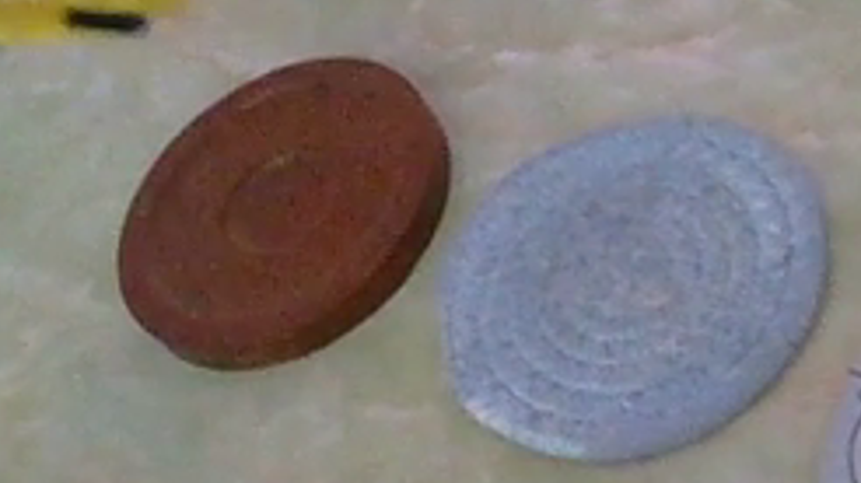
Question: Looking at this image, is the grey woven coaster at (635,285) narrow enough for a gripper whose fingers open to 8 cm?
1. Yes
2. No
Answer: 2

Question: Left or right: in which direction does the grey woven coaster at (635,285) need to move to be horizontally centred, with the camera kept still?
1. left
2. right
Answer: 1

